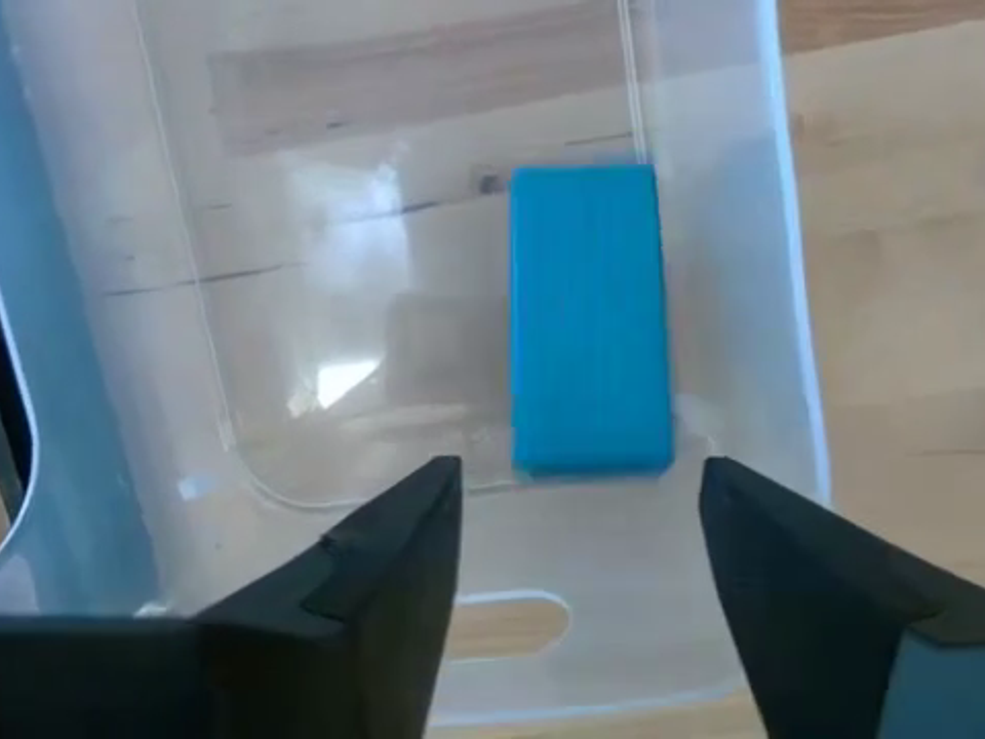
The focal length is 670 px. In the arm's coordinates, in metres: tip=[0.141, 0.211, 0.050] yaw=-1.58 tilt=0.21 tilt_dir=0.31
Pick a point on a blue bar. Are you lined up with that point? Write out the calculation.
Blue bar: at (587, 319)
Where the gripper would land: (591, 451)
Error right in the image ≈ -0.001 m
Error up in the image ≈ 0.027 m
Image right, in the arm's axes = (cos(yaw), sin(yaw)) = (cos(-1.58), sin(-1.58)) = (-0.009, -1.000)
Image up, in the arm's axes = (-sin(yaw), cos(yaw)) = (1.000, -0.009)
Move = error right × image right + error up × image up = -0.001 × (-0.009, -1.000) + 0.027 × (1.000, -0.009) = (0.027, 0.001) m
Goal = tip + move = (0.141, 0.211) + (0.027, 0.001) = (0.168, 0.212) m
Length of the move = √(0.027² + 0.001²) = 0.027 m
Lined up (within 0.02 m)? 0.027 ≥ 0.02, so no
